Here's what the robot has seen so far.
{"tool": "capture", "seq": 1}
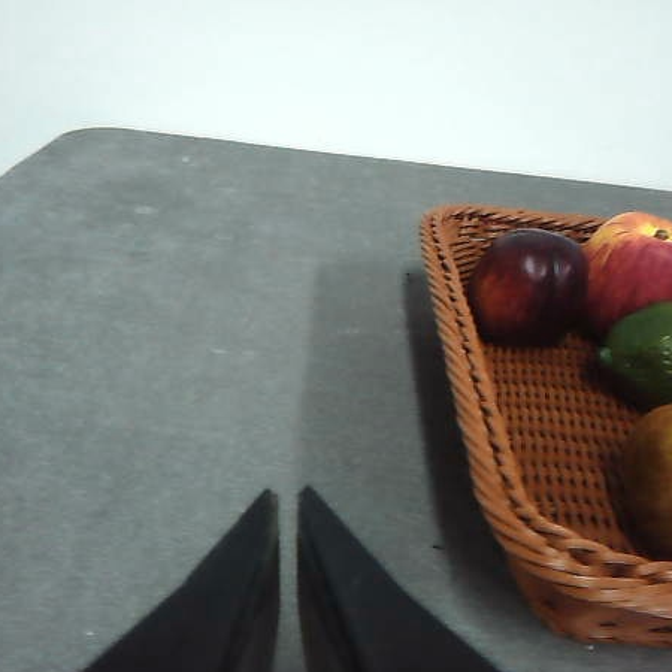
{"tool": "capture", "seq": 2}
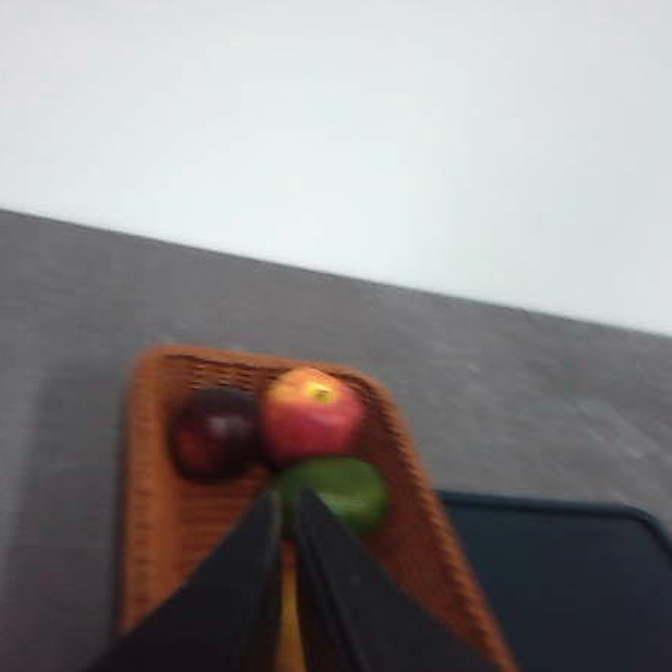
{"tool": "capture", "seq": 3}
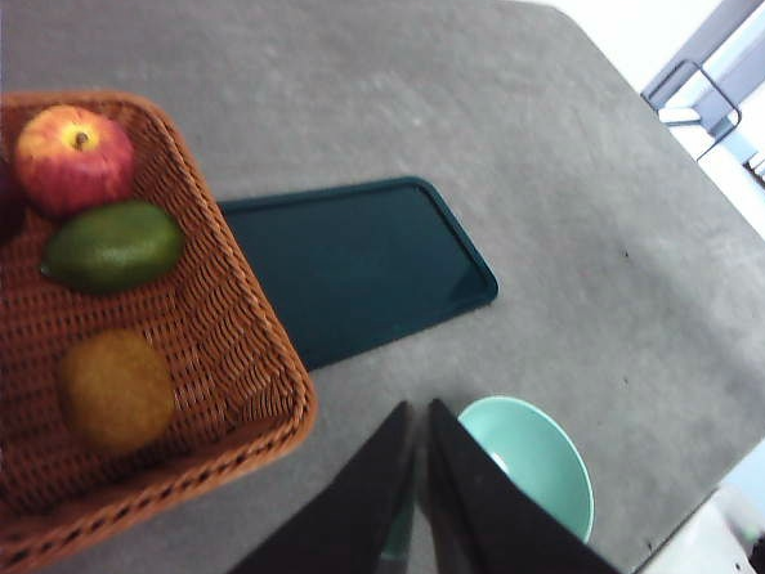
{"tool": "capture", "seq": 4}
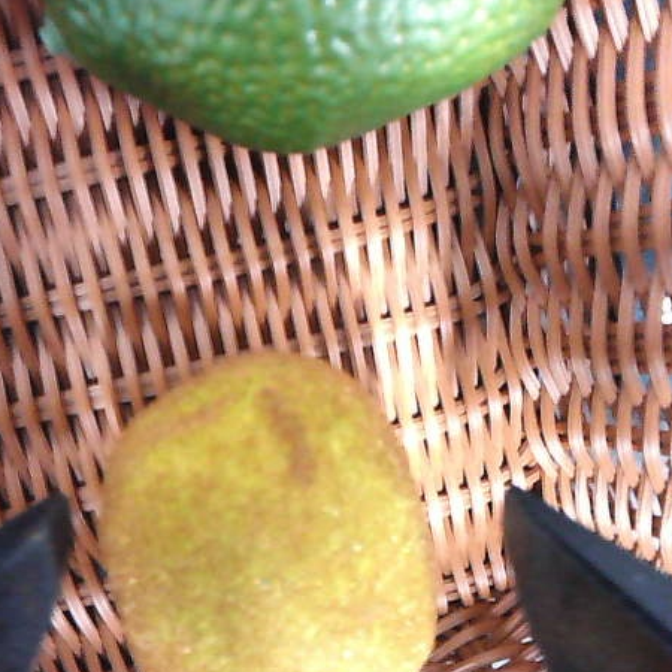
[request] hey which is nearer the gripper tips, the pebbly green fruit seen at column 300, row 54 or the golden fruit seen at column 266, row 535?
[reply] The golden fruit.
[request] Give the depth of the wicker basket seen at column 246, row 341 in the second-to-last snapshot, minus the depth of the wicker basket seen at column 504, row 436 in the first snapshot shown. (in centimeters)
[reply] 14.2 centimeters.
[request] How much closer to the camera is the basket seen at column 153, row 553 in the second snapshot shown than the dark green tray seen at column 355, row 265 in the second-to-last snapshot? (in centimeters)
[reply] 17.2 centimeters.
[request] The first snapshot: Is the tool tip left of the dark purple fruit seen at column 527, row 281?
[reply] Yes.
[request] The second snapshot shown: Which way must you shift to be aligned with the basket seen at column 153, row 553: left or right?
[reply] Left.
